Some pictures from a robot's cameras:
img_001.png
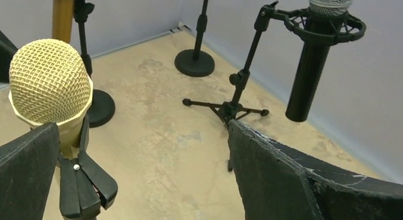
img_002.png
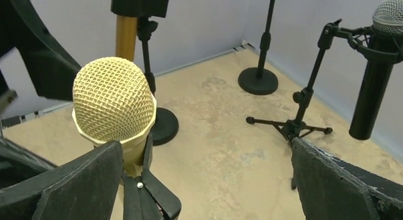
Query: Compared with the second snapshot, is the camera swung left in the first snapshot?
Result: no
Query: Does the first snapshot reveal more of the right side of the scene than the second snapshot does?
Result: yes
